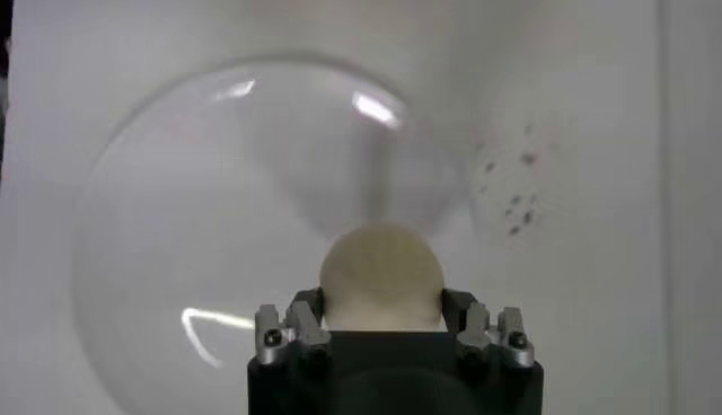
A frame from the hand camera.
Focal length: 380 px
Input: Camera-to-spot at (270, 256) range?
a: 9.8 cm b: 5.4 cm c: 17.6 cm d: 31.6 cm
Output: d
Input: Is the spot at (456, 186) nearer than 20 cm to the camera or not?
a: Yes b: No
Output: b
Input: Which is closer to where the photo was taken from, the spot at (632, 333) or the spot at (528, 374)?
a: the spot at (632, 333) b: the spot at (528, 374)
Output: b
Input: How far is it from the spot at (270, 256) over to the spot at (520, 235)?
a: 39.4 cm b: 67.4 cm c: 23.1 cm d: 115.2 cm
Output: c
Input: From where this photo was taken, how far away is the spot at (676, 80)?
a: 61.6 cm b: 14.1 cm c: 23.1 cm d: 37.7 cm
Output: d
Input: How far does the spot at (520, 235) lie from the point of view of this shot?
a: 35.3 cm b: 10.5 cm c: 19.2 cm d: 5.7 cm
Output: a
